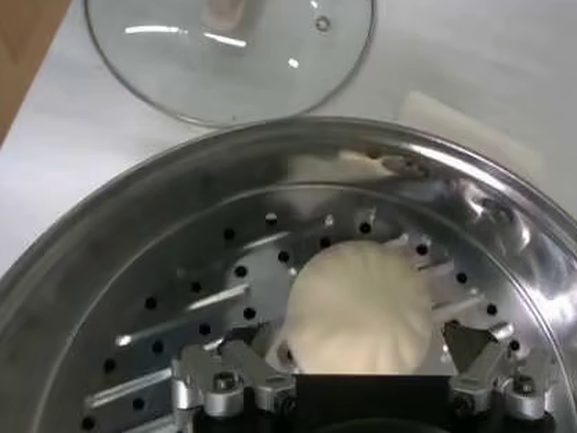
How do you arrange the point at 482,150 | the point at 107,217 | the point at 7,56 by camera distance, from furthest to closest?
the point at 7,56 → the point at 482,150 → the point at 107,217

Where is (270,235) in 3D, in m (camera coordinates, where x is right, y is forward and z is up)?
(-0.009, 0.257, -0.011)

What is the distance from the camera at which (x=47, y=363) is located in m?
0.224

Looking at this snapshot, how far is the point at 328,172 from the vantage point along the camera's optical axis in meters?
0.245

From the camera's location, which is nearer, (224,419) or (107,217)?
(224,419)

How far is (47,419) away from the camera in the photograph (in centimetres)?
22.7

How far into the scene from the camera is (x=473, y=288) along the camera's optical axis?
0.242 metres

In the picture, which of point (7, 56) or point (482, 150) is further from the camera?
point (7, 56)

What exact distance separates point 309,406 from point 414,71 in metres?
0.385

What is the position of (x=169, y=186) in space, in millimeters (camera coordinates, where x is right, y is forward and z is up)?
(-54, 216, 14)

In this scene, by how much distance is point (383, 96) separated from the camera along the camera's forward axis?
0.440 metres

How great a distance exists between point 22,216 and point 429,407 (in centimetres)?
38.8

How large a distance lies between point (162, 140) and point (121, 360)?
0.238 metres

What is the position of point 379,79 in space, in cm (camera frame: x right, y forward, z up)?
(9.1, 44.4, 13.6)

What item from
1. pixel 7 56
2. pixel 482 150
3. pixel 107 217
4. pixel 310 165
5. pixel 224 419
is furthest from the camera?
pixel 7 56

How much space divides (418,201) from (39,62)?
4.514ft

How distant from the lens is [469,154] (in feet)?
0.685

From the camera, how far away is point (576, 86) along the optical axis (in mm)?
447

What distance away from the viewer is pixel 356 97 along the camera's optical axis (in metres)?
0.439

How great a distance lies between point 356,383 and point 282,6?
1.353 feet

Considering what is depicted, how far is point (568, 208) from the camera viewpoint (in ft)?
1.359

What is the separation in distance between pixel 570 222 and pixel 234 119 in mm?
313

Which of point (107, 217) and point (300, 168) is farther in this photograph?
point (300, 168)
